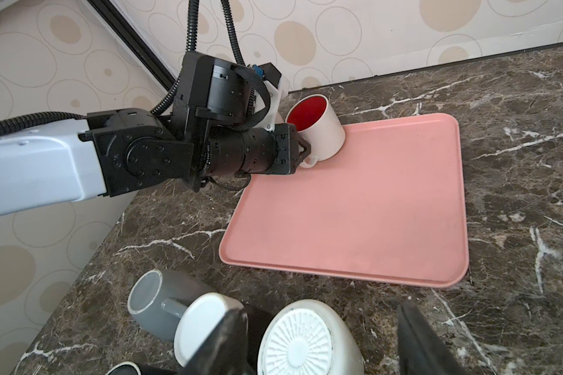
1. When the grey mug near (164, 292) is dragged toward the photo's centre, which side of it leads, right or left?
Right.
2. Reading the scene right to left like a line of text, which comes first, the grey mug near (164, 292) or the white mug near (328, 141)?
The white mug.
